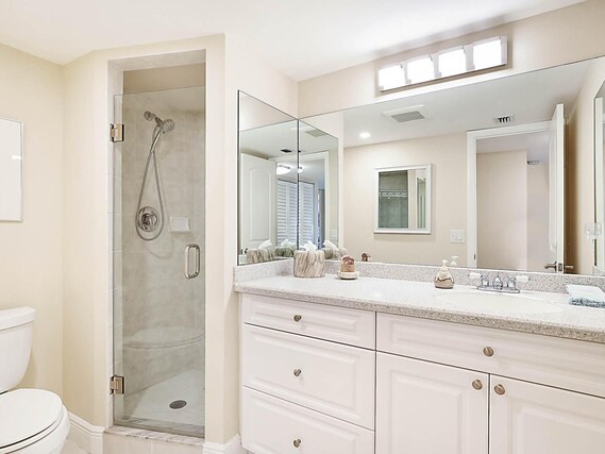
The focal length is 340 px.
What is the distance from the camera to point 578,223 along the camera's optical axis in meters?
1.57

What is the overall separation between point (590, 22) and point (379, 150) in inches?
43.2

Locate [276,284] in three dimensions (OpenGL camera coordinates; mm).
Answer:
(-135, -303, -1819)

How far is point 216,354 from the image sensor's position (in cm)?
183

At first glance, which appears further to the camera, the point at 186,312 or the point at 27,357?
the point at 186,312

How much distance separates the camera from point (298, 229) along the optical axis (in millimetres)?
2346

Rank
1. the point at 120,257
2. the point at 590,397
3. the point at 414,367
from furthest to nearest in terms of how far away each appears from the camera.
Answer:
the point at 120,257
the point at 414,367
the point at 590,397

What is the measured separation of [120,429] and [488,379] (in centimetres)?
196

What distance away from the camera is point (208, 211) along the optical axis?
185 centimetres

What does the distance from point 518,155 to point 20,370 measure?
2798mm

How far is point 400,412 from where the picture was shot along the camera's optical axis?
1.36 metres

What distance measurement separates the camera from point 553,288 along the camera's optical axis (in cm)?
163

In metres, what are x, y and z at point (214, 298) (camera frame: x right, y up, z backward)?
(-0.47, -0.38, -1.84)

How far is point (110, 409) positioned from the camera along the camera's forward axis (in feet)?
6.53

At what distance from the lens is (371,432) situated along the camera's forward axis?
1423mm

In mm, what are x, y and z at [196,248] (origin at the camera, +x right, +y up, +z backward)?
(-662, -132, -2148)

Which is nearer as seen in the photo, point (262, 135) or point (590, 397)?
point (590, 397)

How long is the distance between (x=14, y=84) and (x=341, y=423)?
2.51 m

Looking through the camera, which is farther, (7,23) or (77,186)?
(77,186)

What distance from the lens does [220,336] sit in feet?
5.97

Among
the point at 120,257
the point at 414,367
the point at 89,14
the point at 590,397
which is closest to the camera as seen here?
the point at 590,397

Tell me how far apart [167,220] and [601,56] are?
8.16 feet

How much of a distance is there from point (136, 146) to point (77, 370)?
143 centimetres
